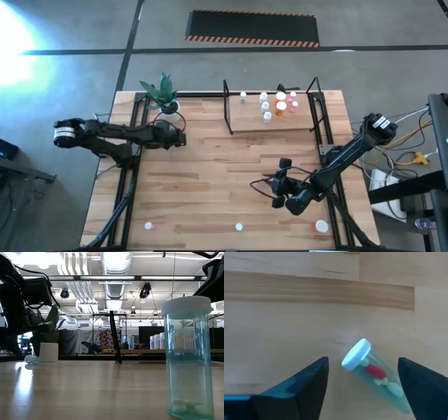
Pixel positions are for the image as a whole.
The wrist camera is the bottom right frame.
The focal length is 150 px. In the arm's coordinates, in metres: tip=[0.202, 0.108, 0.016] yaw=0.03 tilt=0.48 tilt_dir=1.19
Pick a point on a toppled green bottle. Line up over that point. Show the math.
Toppled green bottle: at (377, 375)
Going straight down, the gripper lands at: (362, 363)
Error right in the picture ≈ 0.015 m
Error up in the picture ≈ -0.011 m
Picture right, in the arm's axes = (cos(yaw), sin(yaw)) = (cos(0.03), sin(0.03)) = (1.000, 0.030)
Picture up, in the arm's axes = (-sin(yaw), cos(yaw)) = (-0.030, 1.000)
Move = error right * picture right + error up * picture up = 0.015 * (1.000, 0.030) + (-0.011) * (-0.030, 1.000) = (0.015, -0.011) m
Goal = tip + move = (0.202, 0.108) + (0.015, -0.011) = (0.217, 0.097) m
Distance to move = sqrt(0.015^2 + (-0.011)^2) = 0.019 m
Lined up already (within 0.02 m)? 0.019 < 0.02, so yes
